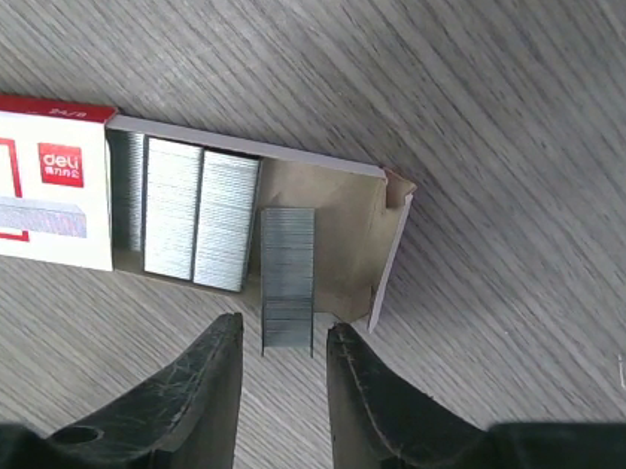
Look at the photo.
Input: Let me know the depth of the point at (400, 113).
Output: 5.1 inches
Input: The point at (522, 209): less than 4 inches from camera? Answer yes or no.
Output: no
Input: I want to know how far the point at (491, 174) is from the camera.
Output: 5.3 inches
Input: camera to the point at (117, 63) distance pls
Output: 5.1 inches
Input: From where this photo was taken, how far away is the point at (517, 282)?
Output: 5.8 inches
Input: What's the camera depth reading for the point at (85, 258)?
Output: 5.6 inches
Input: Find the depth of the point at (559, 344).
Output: 6.1 inches
